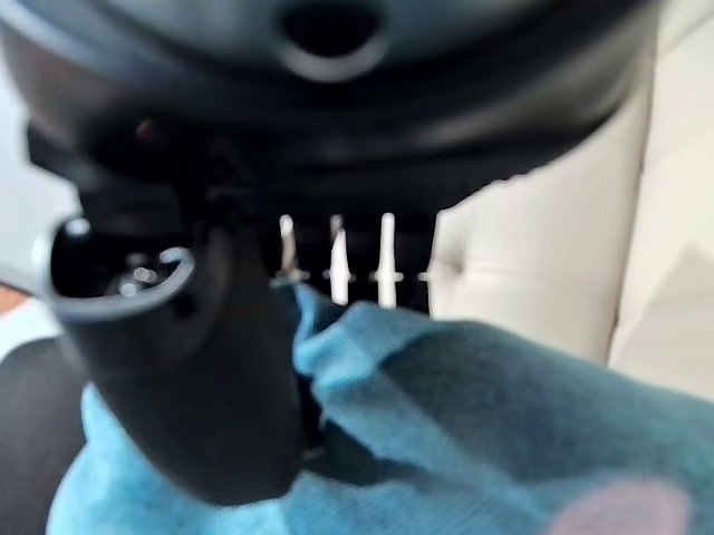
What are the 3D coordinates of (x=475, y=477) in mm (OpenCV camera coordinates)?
(33, 54, 92)

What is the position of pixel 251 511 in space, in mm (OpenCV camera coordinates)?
(-31, 69, 99)

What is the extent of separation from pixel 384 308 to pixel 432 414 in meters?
0.033

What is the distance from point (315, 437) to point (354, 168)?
0.078 m

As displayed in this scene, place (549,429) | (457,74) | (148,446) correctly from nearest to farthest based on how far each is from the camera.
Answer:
(457,74) < (148,446) < (549,429)

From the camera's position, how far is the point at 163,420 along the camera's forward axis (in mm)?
69

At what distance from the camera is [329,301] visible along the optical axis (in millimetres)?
122

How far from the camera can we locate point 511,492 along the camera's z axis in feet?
0.297

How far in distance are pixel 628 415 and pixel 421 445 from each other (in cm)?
5.8

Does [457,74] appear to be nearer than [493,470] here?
Yes

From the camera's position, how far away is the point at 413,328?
10.2cm

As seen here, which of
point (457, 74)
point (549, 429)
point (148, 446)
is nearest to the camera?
point (457, 74)

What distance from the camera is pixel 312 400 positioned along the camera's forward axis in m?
0.102

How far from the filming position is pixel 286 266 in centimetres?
11.8

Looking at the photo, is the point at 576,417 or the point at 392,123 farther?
the point at 576,417

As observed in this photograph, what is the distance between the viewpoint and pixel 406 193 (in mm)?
72

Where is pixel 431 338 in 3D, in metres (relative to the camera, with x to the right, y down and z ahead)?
(0.023, 0.018, 0.103)

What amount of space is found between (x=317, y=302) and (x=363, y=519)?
66 millimetres

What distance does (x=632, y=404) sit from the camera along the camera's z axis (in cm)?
9.5

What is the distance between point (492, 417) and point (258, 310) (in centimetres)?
7.3

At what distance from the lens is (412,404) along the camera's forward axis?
9.8 cm

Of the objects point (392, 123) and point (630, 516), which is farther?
point (630, 516)

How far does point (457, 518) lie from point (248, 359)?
0.073 m
